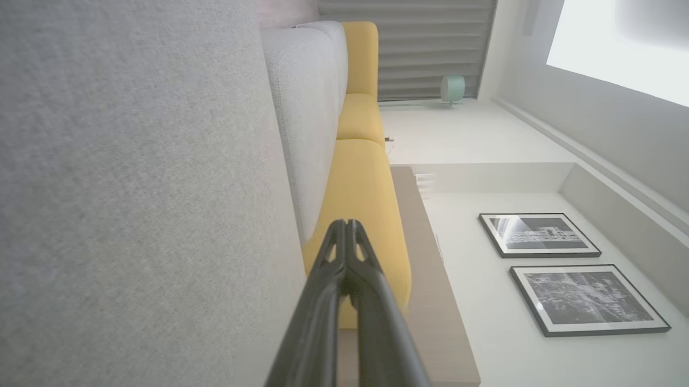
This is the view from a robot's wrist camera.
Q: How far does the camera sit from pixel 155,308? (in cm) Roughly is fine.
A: About 16 centimeters
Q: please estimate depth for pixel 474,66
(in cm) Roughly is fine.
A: About 342 centimeters
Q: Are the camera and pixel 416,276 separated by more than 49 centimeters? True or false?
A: True
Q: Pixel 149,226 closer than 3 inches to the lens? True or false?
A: False
